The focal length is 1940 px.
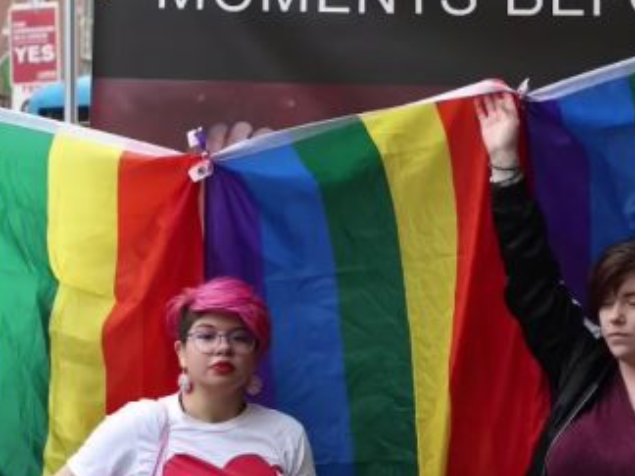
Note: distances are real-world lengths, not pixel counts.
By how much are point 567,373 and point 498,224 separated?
40cm

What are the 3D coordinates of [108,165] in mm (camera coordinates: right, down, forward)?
(-538, -188, 5062)

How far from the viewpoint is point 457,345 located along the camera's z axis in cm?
495

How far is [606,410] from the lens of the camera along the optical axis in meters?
4.47

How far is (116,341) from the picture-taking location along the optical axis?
5063 mm

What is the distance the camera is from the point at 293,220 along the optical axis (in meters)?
5.04

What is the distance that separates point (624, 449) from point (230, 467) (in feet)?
3.04

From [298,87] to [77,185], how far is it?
722 millimetres

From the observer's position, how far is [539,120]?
4901 mm

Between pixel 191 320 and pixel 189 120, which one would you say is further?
pixel 189 120

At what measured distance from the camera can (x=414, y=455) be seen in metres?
5.02

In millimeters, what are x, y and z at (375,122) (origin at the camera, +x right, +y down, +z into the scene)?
(149, -297, 4985)

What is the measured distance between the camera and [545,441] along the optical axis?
4569 millimetres

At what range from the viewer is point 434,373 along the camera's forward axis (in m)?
4.99

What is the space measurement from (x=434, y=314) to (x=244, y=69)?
953 millimetres

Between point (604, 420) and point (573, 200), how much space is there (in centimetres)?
72

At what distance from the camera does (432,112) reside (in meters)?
4.94

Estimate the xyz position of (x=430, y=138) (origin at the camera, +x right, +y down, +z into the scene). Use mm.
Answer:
(288, -256, 4960)

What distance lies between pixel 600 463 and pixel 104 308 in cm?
144
